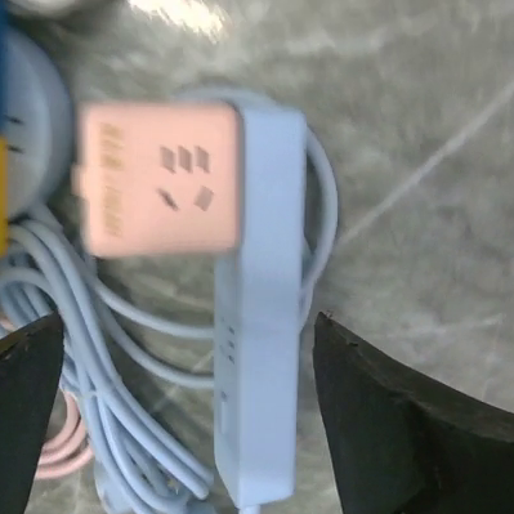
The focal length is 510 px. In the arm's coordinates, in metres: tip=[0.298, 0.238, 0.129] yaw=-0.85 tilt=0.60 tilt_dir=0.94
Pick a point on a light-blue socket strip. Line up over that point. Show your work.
Light-blue socket strip: at (260, 320)
Where the gripper would land: (216, 262)
Error right in the image ≈ 0.020 m
Error up in the image ≈ -0.019 m
Image right, in the arm's axes = (cos(yaw), sin(yaw)) = (cos(-0.85), sin(-0.85)) = (0.660, -0.751)
Image up, in the arm's axes = (-sin(yaw), cos(yaw)) = (0.751, 0.660)
Move = error right × image right + error up × image up = 0.020 × (0.660, -0.751) + (-0.019) × (0.751, 0.660) = (-0.001, -0.028) m
Goal = tip + move = (0.298, 0.238) + (-0.001, -0.028) = (0.297, 0.210) m
Distance to move = √((-0.001)² + (-0.028)²) = 0.028 m
Lined up to begin with (within 0.02 m)? 0.028 ≥ 0.02, so no
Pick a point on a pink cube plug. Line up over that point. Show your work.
Pink cube plug: at (161, 178)
Where the gripper would land: (216, 262)
Error right in the image ≈ -0.017 m
Error up in the image ≈ 0.039 m
Image right, in the arm's axes = (cos(yaw), sin(yaw)) = (cos(-0.85), sin(-0.85)) = (0.660, -0.751)
Image up, in the arm's axes = (-sin(yaw), cos(yaw)) = (0.751, 0.660)
Move = error right × image right + error up × image up = -0.017 × (0.660, -0.751) + 0.039 × (0.751, 0.660) = (0.018, 0.039) m
Goal = tip + move = (0.298, 0.238) + (0.018, 0.039) = (0.316, 0.277) m
Distance to move = √(0.018² + 0.039²) = 0.043 m
Lined up to begin with (within 0.02 m)? 0.043 ≥ 0.02, so no
